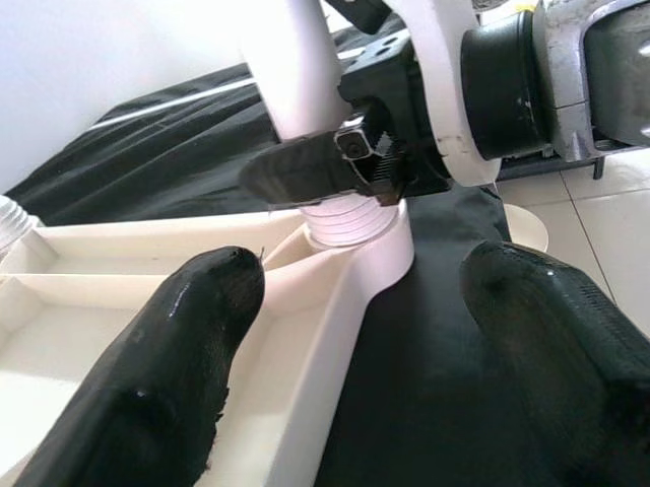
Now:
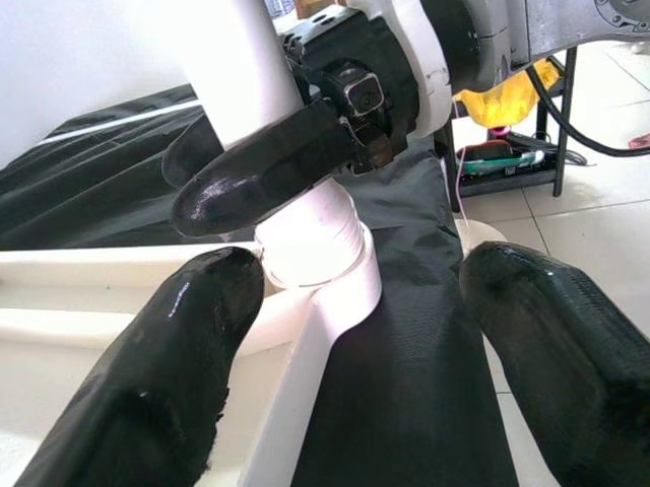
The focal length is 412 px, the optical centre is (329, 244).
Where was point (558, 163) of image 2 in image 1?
hidden
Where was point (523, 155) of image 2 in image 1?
hidden
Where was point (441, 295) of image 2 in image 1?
hidden
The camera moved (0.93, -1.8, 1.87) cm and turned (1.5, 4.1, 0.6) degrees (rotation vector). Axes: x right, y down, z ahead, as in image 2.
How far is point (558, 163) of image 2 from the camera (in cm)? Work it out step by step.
Same point in image 1: hidden, so can't triangulate
Estimated depth ≈ 94.2 cm
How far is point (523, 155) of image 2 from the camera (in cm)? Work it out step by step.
Same point in image 1: hidden, so can't triangulate
Estimated depth ≈ 95.6 cm
